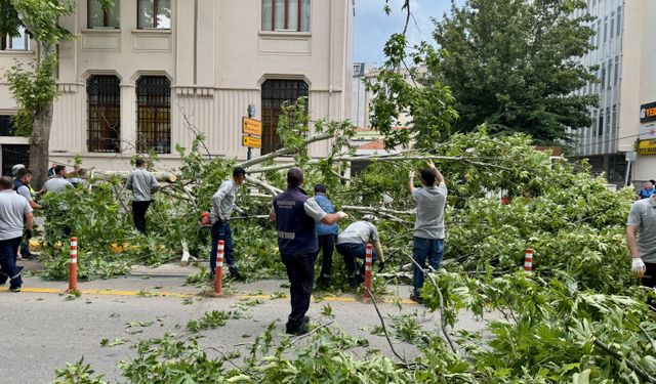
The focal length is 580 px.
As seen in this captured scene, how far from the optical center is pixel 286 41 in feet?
65.8

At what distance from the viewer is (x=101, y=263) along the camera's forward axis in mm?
9367

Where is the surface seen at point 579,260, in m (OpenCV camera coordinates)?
(3.37, 0.92, 7.82)

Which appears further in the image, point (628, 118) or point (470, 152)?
point (628, 118)

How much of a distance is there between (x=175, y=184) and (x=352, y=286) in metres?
5.02

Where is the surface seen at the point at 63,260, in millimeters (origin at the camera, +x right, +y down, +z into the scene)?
(-4106, 1064, 9047)

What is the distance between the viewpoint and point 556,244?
8.34 meters

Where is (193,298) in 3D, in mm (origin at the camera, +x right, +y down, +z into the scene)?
(-1827, 1445, 7914)

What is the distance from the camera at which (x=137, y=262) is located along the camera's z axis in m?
10.1

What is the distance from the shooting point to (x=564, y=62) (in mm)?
27688

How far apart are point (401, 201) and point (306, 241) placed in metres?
4.84

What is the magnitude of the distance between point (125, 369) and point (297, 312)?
7.63ft

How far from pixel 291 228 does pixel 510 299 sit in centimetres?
254

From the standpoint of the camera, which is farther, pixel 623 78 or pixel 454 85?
pixel 623 78

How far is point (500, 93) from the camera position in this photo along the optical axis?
24438 millimetres

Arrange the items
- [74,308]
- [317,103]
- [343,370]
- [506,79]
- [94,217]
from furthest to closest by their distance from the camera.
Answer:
1. [506,79]
2. [317,103]
3. [94,217]
4. [74,308]
5. [343,370]

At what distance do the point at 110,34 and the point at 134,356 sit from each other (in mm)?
17204

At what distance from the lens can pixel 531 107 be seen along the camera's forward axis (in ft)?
81.4

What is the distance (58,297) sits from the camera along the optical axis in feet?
25.9

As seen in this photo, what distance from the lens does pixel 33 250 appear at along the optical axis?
439 inches

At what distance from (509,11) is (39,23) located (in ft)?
59.4

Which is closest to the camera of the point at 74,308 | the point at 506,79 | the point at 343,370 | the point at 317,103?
the point at 343,370
